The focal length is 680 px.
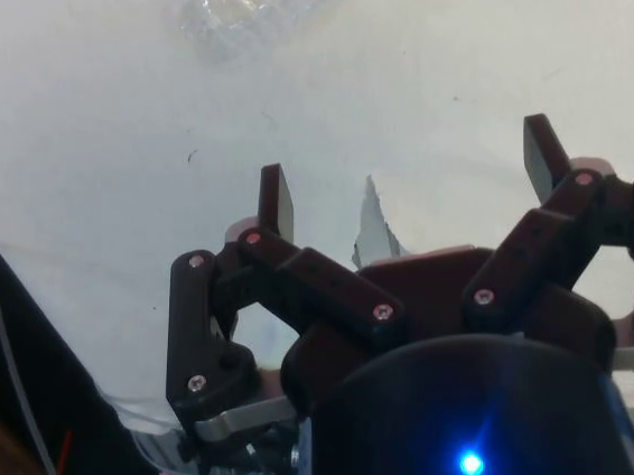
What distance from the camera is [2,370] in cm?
96.0

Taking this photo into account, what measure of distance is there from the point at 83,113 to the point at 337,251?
0.855 feet

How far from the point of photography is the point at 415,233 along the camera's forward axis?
2.126ft

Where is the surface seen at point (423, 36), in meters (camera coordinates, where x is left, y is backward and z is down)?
(-0.080, -0.513, -0.149)

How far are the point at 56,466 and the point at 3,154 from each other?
67.1 centimetres

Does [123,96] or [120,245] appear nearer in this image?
[123,96]

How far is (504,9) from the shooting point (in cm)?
49.8

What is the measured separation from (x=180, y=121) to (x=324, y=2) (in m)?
0.15

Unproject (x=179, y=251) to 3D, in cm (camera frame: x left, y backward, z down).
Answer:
(13.5, -67.0, 1.4)

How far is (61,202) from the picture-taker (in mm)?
630

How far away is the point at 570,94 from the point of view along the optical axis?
1.787 ft

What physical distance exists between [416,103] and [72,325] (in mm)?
450

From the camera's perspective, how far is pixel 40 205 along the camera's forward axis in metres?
0.63

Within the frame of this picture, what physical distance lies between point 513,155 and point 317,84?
18.0 centimetres

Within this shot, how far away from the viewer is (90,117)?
1.856ft

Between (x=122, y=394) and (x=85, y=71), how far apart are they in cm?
44.7

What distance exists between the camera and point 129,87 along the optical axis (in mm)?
547

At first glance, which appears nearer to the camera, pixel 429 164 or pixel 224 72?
pixel 224 72

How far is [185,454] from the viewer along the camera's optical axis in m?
0.92

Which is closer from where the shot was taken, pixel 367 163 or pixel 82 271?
pixel 367 163

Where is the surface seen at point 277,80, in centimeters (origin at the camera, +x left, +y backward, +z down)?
(3.1, -54.0, -12.4)

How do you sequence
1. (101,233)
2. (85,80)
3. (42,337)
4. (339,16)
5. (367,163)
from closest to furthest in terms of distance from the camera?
(339,16) < (85,80) < (367,163) < (101,233) < (42,337)

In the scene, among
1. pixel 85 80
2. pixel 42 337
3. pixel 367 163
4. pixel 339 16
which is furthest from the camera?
pixel 42 337
